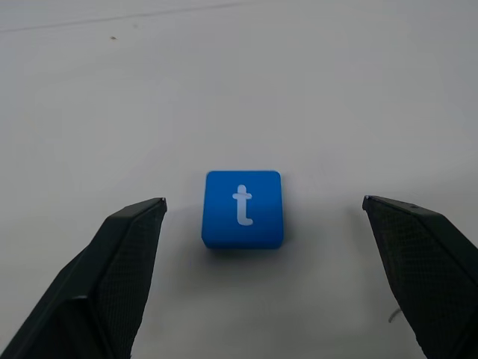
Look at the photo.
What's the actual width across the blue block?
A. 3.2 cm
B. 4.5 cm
A.
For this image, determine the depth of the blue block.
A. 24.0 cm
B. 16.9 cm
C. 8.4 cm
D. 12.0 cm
D.
